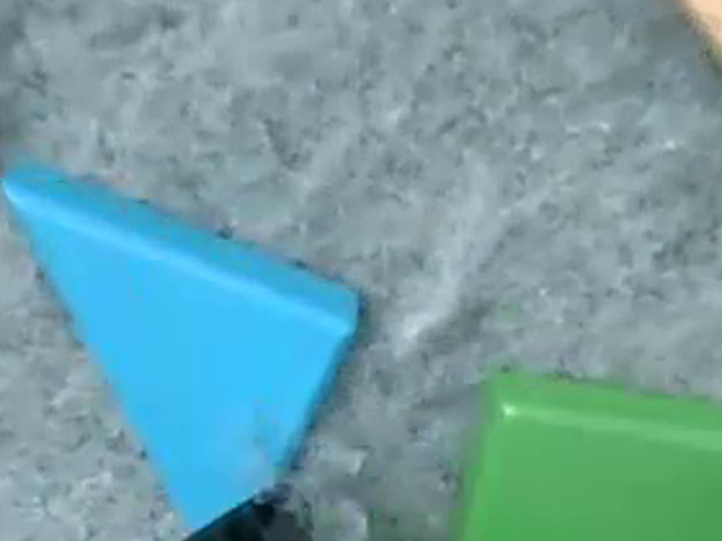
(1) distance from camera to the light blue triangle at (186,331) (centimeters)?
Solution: 10.9 centimeters, roughly.
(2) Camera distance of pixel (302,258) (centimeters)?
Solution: Maybe 11.6 centimeters.
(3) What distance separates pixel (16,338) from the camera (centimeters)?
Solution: Roughly 12.0 centimeters from the viewpoint.
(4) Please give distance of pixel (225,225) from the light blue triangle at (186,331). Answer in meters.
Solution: I'd say 0.012 meters.
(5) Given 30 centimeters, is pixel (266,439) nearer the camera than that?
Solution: yep
